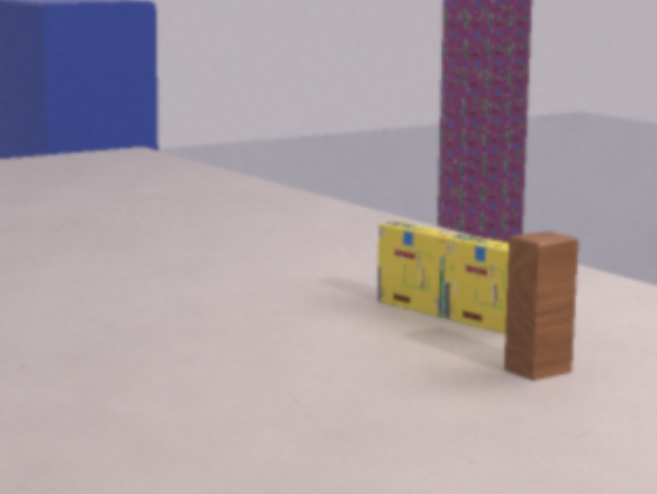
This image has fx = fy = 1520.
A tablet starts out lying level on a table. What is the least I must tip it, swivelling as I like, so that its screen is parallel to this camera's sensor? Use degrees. 78
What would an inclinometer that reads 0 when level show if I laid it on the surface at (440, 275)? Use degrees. 90
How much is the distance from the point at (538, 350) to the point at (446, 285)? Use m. 0.12
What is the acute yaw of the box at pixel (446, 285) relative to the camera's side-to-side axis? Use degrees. 46
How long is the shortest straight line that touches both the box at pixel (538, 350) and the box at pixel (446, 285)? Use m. 0.05
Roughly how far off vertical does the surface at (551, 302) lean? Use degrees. 0
